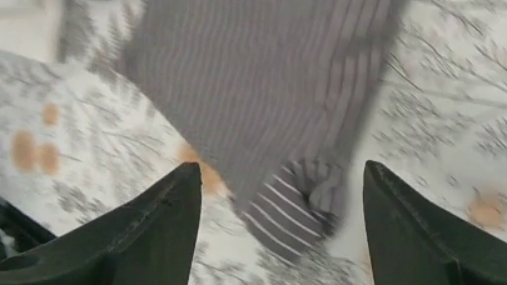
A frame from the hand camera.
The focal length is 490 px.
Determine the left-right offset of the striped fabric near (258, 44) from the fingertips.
16 millimetres to the left.
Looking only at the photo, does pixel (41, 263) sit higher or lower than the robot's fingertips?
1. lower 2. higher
1
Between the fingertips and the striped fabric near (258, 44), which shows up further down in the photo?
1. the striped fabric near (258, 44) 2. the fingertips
2
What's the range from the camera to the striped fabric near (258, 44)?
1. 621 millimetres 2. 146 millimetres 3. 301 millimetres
3
